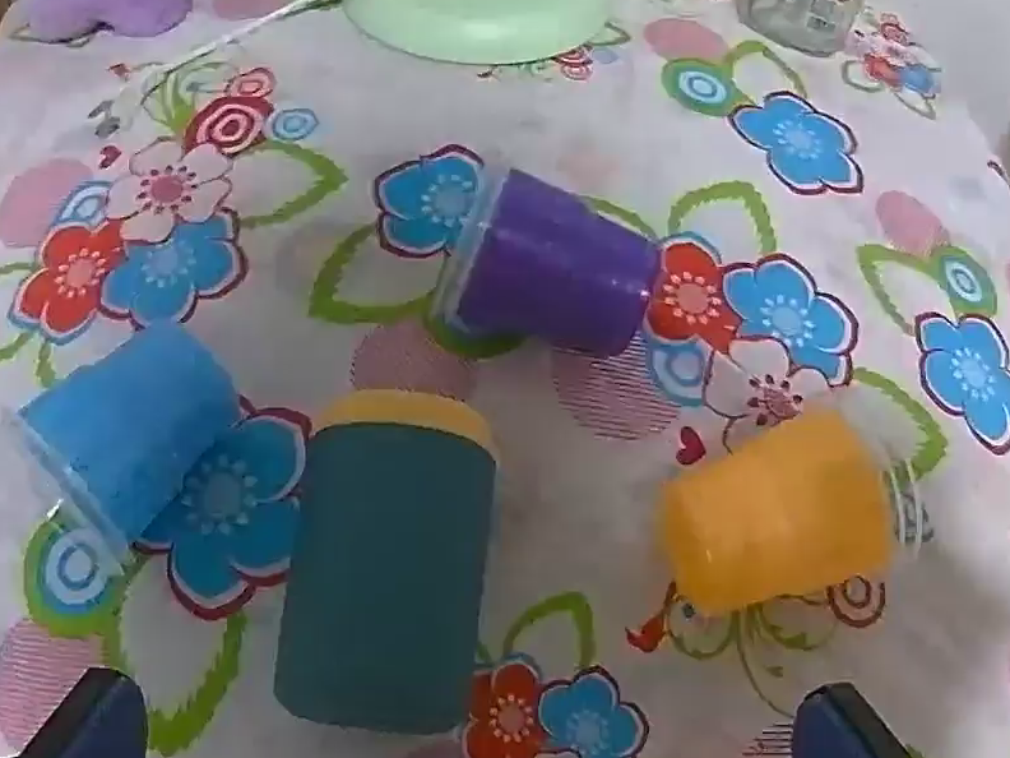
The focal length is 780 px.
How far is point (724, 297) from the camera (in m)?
0.363
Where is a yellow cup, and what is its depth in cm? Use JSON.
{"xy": [800, 509], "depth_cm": 25.4}
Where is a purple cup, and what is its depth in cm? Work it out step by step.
Position in the image: (545, 267)
Opposite edges: (459, 238), (645, 312)
Apparent size = √((645 − 459)² + (312 − 238)²) = 200 px
Real size ≈ 7.9 cm
Distance from the camera = focal length × real size / apparent size = 780 × 7.9 / 200 = 30.8 cm
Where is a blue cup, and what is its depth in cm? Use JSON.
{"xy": [134, 417], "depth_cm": 26.1}
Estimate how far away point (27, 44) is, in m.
0.442
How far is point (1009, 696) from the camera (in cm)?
28.0
